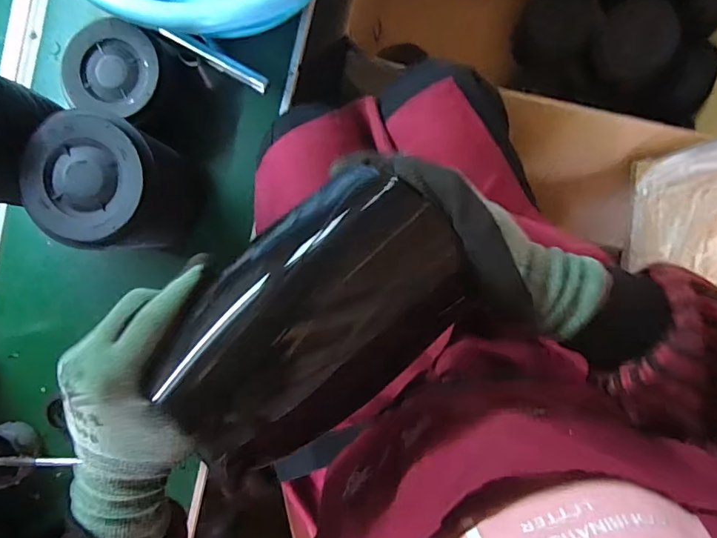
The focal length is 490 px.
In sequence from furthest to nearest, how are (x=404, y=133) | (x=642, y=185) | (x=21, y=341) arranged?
(x=642, y=185) > (x=21, y=341) > (x=404, y=133)

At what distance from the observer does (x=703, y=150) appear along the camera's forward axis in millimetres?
653

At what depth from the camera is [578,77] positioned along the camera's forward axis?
1.003 meters

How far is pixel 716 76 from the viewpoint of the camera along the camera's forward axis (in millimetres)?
896

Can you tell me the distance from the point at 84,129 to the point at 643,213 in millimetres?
673

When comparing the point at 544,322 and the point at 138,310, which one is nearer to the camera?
the point at 138,310

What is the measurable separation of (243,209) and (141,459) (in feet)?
1.281

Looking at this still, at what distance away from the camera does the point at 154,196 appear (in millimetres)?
530

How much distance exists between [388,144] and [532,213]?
6.55 inches

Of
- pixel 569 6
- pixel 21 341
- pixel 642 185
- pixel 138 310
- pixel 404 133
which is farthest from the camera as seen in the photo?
pixel 569 6

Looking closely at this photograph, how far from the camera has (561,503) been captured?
22.6 cm

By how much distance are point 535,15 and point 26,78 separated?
2.849 feet

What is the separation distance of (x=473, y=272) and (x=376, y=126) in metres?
0.294

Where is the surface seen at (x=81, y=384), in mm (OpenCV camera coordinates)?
(-146, 61, 244)

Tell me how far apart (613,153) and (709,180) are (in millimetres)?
109

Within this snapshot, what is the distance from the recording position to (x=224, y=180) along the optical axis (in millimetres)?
604

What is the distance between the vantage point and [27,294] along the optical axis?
59.7 cm

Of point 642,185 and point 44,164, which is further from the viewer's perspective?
point 642,185

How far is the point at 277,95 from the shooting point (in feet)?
1.997

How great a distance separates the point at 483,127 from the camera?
507 mm

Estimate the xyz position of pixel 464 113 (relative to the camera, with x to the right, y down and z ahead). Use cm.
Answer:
(10.1, -15.3, 50.6)

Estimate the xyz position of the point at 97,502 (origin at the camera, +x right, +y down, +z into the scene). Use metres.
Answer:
(-0.150, 0.134, 0.264)

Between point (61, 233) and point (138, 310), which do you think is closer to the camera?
point (138, 310)
